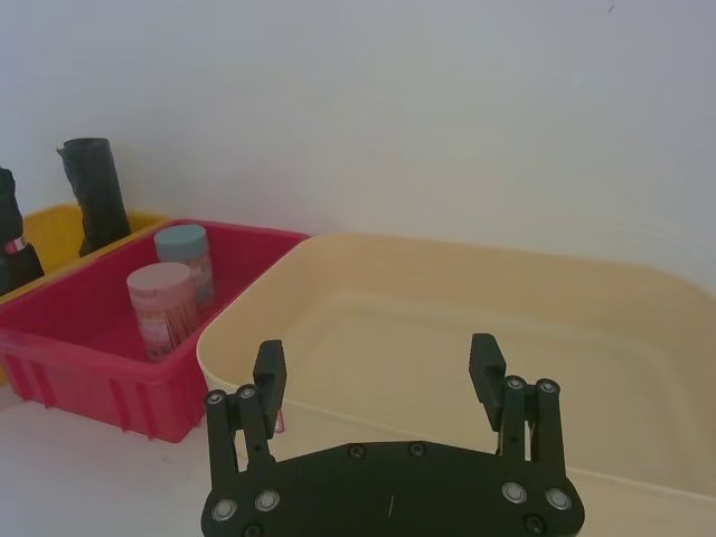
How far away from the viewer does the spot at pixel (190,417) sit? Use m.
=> Its depth is about 0.309 m.
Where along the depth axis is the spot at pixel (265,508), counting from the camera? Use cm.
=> Around 9.9 cm.
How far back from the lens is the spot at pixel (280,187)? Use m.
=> 0.470 m.
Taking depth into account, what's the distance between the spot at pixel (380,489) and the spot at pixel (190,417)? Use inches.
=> About 9.7 in, straight-line.
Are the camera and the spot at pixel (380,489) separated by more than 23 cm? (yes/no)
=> No
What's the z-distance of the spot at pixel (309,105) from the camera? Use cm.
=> Around 42.0 cm.
